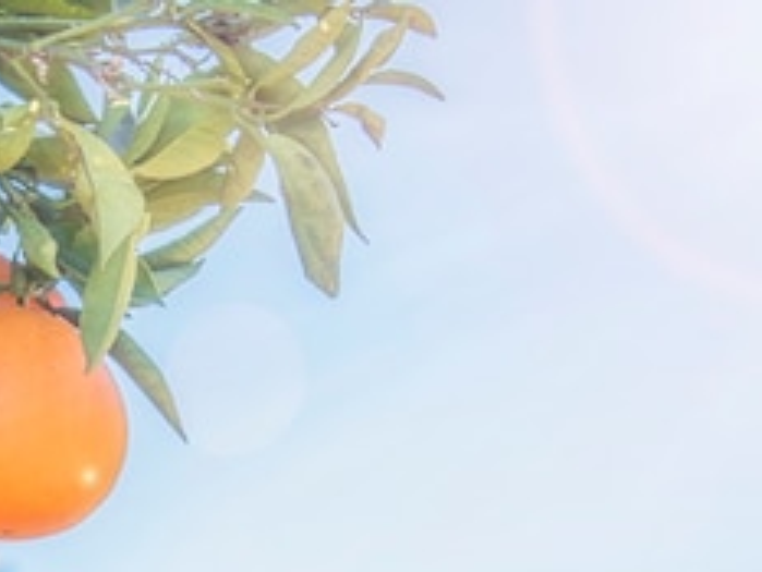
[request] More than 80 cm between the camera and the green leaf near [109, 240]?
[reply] yep
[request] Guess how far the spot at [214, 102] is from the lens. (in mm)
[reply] 1029
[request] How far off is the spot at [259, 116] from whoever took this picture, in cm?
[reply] 104.6
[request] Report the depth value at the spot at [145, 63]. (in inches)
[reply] 41.5
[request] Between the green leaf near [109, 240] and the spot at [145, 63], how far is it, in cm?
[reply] 9.2
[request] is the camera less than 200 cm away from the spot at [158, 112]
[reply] yep
